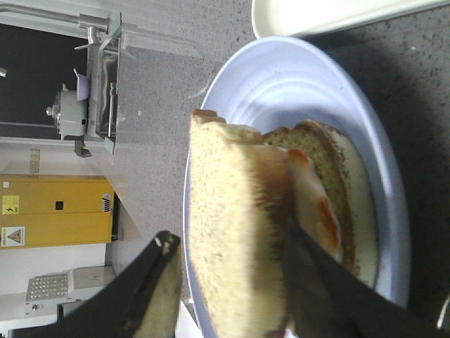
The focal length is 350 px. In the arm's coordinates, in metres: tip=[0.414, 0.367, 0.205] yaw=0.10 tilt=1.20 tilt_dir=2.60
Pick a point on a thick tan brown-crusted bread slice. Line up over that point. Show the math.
Thick tan brown-crusted bread slice: at (241, 179)
Spot straight below the gripper: (362, 251)
Gap right in the image ≈ -0.012 m
Gap up in the image ≈ 0.028 m
Image right, in the arm's axes = (cos(yaw), sin(yaw)) = (cos(0.10), sin(0.10)) = (0.995, 0.100)
Image up, in the arm's axes = (-sin(yaw), cos(yaw)) = (-0.100, 0.995)
Move = gap right × image right + gap up × image up = -0.012 × (0.995, 0.100) + 0.028 × (-0.100, 0.995) = (-0.015, 0.027) m
Goal = tip + move = (0.414, 0.367) + (-0.015, 0.027) = (0.399, 0.394) m
Distance to move = √((-0.015)² + 0.027²) = 0.031 m
Lined up to begin with (within 0.02 m)? 0.031 ≥ 0.02, so no
